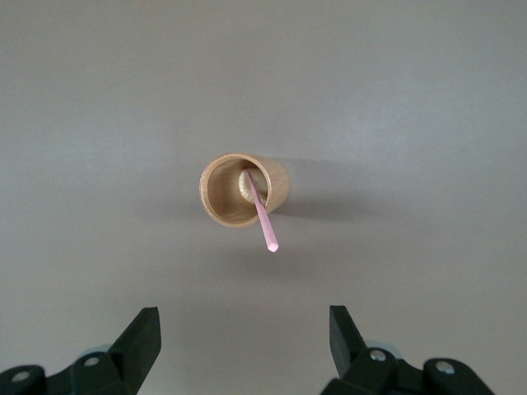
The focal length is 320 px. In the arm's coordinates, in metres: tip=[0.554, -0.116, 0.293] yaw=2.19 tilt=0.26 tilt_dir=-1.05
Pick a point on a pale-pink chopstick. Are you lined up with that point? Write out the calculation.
Pale-pink chopstick: pixel (269, 236)
Where the gripper would land: (311, 221)
Gap right in the image ~ -0.015 m
Gap up in the image ~ 0.017 m (measured in the arm's xy plane; from this camera angle, the point appears below the landing spot)
Image right, in the arm's axes = (cos(yaw), sin(yaw)) = (cos(2.19), sin(2.19)) = (-0.580, 0.814)
Image up, in the arm's axes = (-sin(yaw), cos(yaw)) = (-0.814, -0.580)
Move = gap right * image right + gap up * image up = -0.015 * (-0.580, 0.814) + 0.017 * (-0.814, -0.580) = (-0.005, -0.022) m
Target = tip + move = (0.554, -0.116) + (-0.005, -0.022) = (0.549, -0.138) m
Length of the move = sqrt((-0.005)**2 + (-0.022)**2) = 0.023 m
Lined up (within 0.02 m)? 0.023 >= 0.02, so no
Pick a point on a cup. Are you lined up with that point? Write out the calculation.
Cup: pixel (227, 201)
Where the gripper would land: (311, 221)
Gap right in the image ~ -0.105 m
Gap up in the image ~ 0.033 m
Image right, in the arm's axes = (cos(yaw), sin(yaw)) = (cos(2.19), sin(2.19)) = (-0.580, 0.814)
Image up, in the arm's axes = (-sin(yaw), cos(yaw)) = (-0.814, -0.580)
Move = gap right * image right + gap up * image up = -0.105 * (-0.580, 0.814) + 0.033 * (-0.814, -0.580) = (0.034, -0.105) m
Target = tip + move = (0.554, -0.116) + (0.034, -0.105) = (0.588, -0.221) m
Length of the move = sqrt(0.034**2 + (-0.105)**2) = 0.110 m
Lined up (within 0.02 m)? 0.110 >= 0.02, so no
